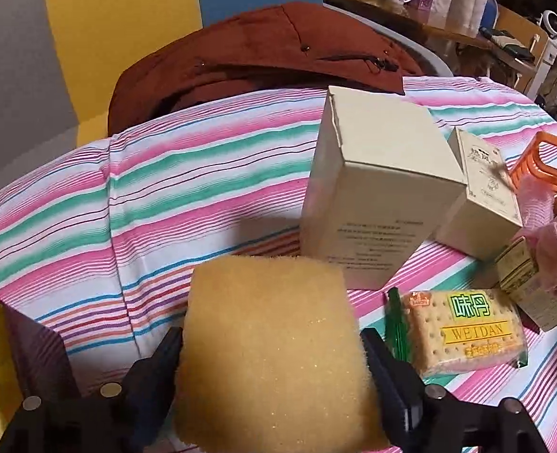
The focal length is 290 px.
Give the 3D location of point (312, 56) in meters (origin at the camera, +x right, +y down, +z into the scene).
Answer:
(0.040, -0.202, 0.304)

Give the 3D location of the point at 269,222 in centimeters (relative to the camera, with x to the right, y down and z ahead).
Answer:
(-0.6, -0.2, 19.2)

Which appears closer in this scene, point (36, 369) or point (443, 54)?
point (36, 369)

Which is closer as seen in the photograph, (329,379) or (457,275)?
(329,379)

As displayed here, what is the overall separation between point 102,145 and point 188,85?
0.372ft

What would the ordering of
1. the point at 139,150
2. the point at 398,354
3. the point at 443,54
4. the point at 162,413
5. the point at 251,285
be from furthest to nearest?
the point at 443,54, the point at 139,150, the point at 398,354, the point at 251,285, the point at 162,413

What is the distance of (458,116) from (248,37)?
0.286 meters

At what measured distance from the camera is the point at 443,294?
14.7cm

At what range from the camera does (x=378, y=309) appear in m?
0.159

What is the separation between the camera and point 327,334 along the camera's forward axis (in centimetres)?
9.4

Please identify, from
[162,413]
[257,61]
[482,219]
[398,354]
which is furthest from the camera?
[257,61]

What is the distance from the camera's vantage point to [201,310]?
0.099 metres

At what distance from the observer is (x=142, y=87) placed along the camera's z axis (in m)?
0.362

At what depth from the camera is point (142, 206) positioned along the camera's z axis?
0.639 ft

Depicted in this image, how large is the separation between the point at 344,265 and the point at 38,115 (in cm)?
83.1

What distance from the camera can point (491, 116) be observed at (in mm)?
339

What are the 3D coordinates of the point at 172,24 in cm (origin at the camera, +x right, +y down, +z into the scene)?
(-25.8, -51.4, 57.2)

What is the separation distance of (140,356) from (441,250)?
0.689 ft

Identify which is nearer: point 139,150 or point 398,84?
point 139,150

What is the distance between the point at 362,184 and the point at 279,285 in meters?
0.047

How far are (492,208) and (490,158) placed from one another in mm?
63

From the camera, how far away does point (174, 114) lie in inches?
10.75

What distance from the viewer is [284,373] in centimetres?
8.4
